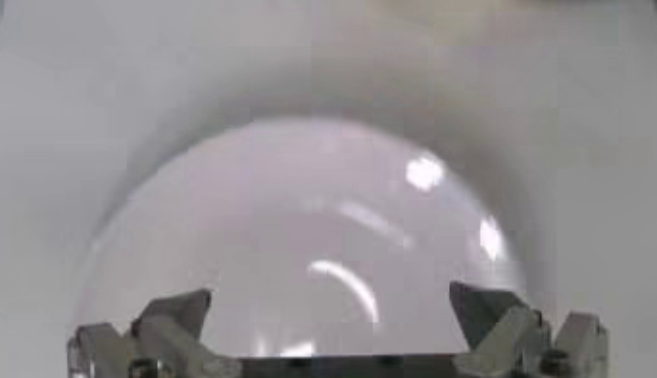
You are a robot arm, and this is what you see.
- measured distance the plate seen at column 275, row 233 to point column 95, row 233: 5 inches.
- the plate seen at column 275, row 233 distance from viewpoint: 17 inches.
- point column 72, row 8 to point column 548, row 269 straight line: 15 inches.
- point column 508, row 261 observed depth: 17 inches.
- depth to point column 72, row 8: 17 inches.
- point column 508, row 261 → point column 48, row 307 length: 12 inches.
- point column 548, row 269 z distance from camera: 19 inches.
- camera depth of point column 327, row 346: 18 inches.
